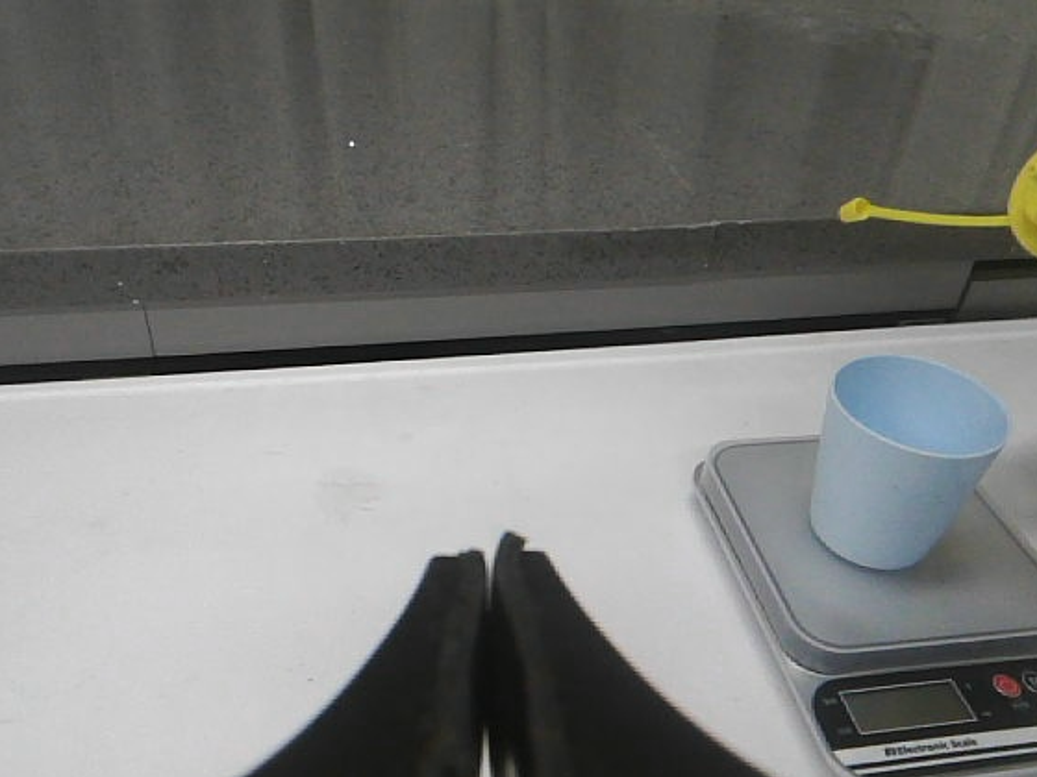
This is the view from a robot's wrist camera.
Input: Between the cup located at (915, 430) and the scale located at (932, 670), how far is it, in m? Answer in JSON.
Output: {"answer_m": 0.11}
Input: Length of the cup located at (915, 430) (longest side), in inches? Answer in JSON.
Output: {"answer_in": 4}
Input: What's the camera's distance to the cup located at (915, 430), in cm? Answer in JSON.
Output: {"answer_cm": 44}
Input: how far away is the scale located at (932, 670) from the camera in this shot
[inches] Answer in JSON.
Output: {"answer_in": 16}
